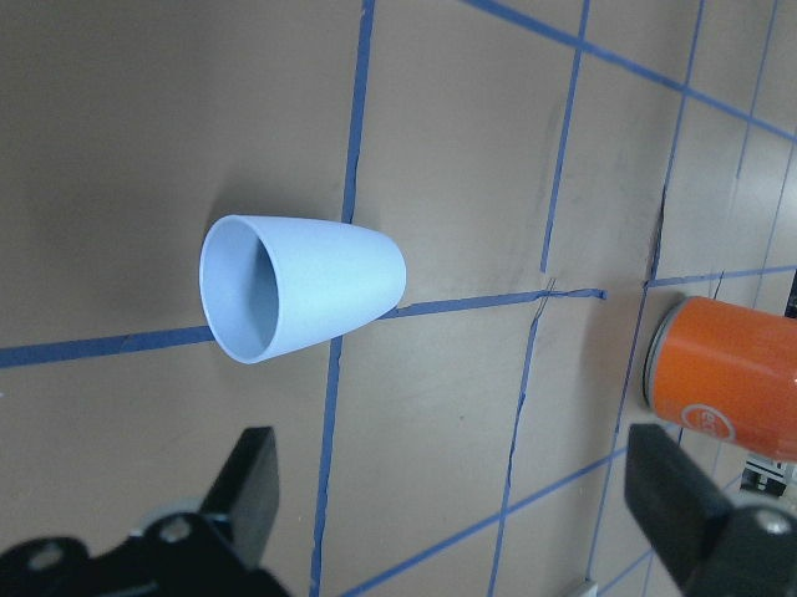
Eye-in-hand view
Q1. For the cup, what's the left/right correction for the gripper? Tell me briefly.
A1. Something like 67 mm left.

Q2. Measured only along the gripper's pointing direction, how far away from the fingertips is the cup? Tell me briefly.
A2. About 137 mm.

